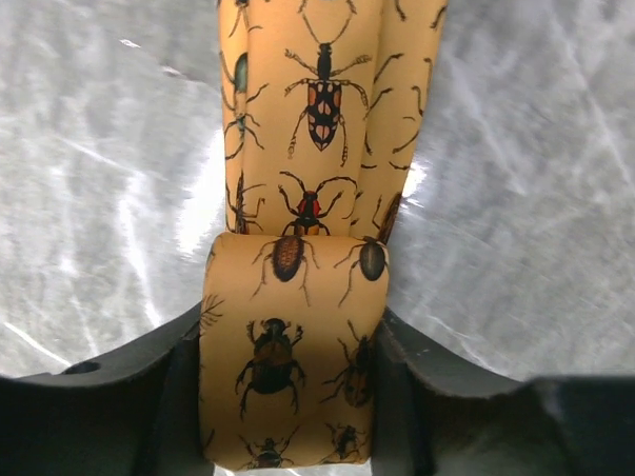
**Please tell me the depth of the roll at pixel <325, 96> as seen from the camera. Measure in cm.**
Around 10.1cm.

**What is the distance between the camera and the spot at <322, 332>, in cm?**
Around 9.7cm.

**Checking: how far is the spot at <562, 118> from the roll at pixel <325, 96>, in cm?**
Around 7.6cm.

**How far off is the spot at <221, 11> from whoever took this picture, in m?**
Around 0.111m.

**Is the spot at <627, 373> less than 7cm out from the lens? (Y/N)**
N.

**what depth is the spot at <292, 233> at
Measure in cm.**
Around 11.1cm.

